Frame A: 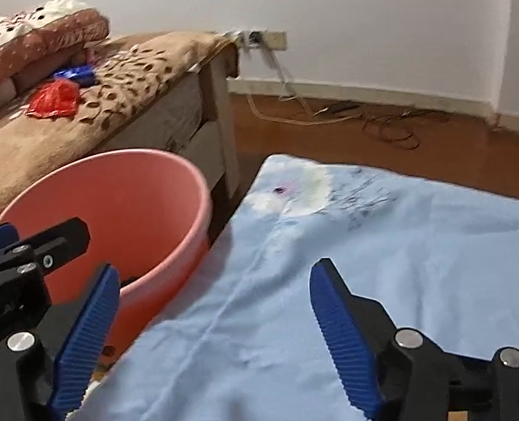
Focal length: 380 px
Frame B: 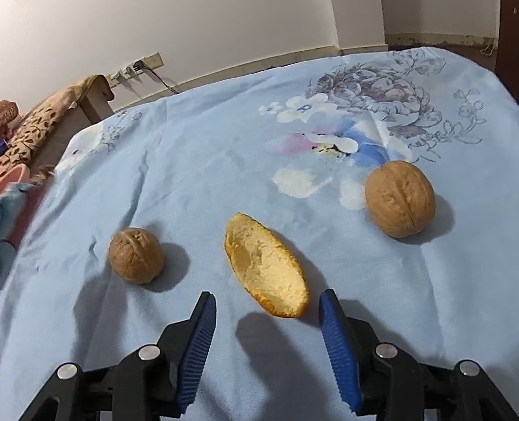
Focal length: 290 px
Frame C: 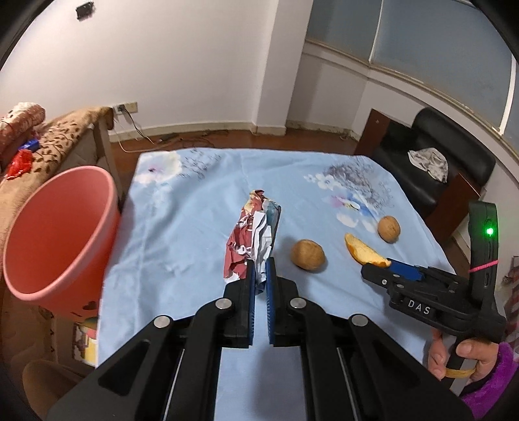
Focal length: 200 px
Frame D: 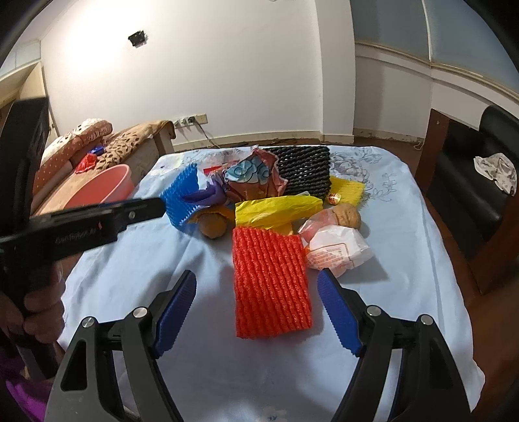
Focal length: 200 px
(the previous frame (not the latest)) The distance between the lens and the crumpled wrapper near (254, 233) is 12.4 cm.
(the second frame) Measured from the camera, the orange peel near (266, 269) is 13.3 cm away.
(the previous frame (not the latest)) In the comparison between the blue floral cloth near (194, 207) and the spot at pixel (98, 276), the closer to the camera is the spot at pixel (98, 276).
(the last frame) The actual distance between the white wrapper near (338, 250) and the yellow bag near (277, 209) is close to 7.5 cm.
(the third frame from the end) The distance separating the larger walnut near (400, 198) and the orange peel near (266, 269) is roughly 7.1 cm.
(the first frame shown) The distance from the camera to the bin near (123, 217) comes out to 41.9 cm.
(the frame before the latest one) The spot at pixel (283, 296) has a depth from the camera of 8.6 cm.
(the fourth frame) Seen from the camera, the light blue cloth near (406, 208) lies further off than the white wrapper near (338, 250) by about 7.1 cm.
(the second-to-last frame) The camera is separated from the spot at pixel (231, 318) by 7.4 cm.
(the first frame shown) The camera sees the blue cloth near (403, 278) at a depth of 28.1 cm.
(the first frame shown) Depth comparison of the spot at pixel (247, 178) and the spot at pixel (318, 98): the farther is the spot at pixel (318, 98).
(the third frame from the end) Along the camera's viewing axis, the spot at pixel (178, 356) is 7.6 cm out.
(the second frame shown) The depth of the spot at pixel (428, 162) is 16.4 cm.
